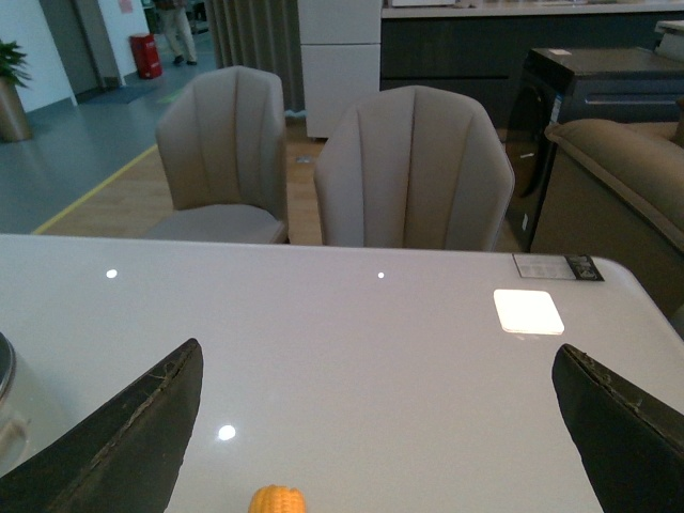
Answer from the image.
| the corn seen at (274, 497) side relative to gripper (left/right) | Left |
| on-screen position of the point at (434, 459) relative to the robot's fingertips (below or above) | Below |
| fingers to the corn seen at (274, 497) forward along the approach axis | 136 millimeters |
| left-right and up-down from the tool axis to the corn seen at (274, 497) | Left: 67 millimeters and down: 285 millimeters |
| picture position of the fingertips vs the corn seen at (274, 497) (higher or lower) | Higher |
